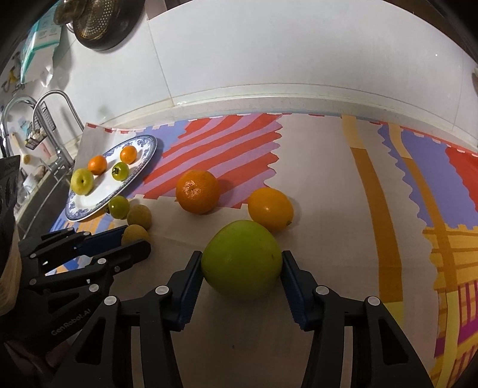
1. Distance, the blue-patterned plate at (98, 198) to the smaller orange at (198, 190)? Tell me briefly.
Roughly 8.1 inches.
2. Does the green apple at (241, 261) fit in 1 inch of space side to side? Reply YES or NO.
NO
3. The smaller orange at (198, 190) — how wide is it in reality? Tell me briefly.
It's about 1.6 inches across.
